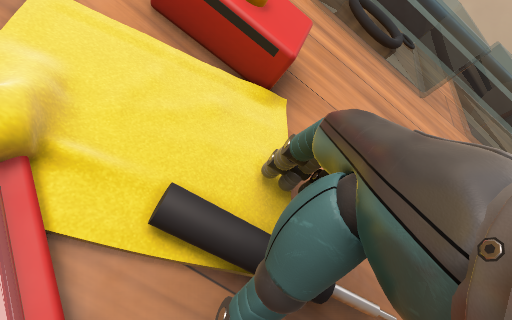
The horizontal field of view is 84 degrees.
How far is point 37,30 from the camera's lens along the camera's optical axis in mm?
190

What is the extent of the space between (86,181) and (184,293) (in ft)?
0.272

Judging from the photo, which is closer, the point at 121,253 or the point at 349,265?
the point at 349,265

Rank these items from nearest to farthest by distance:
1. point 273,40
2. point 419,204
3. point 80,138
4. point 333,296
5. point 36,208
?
point 419,204, point 36,208, point 80,138, point 333,296, point 273,40

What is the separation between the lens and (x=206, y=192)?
0.196m

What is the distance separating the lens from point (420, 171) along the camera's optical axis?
66 millimetres

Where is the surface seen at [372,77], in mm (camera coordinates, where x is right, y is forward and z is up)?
(199, 488, 141)

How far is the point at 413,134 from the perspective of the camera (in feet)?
0.289

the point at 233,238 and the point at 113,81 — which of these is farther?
the point at 113,81

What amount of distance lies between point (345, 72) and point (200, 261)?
0.373 metres

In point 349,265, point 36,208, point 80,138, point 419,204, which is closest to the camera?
point 419,204

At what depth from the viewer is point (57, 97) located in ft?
0.545

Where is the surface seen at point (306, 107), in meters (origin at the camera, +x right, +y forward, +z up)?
(0.058, 0.327, 0.060)

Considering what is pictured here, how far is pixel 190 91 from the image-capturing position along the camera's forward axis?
9.32 inches

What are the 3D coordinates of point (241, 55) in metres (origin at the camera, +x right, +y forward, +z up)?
(-0.014, 0.271, 0.099)

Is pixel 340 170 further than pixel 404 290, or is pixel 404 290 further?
pixel 340 170

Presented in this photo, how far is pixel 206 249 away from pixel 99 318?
0.058 m

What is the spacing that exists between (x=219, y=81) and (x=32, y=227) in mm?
180

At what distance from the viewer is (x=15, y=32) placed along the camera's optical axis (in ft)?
0.589

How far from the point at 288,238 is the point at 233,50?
221 millimetres

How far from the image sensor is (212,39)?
269mm

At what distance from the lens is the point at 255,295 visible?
11.0cm

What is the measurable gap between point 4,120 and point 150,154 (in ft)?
0.246
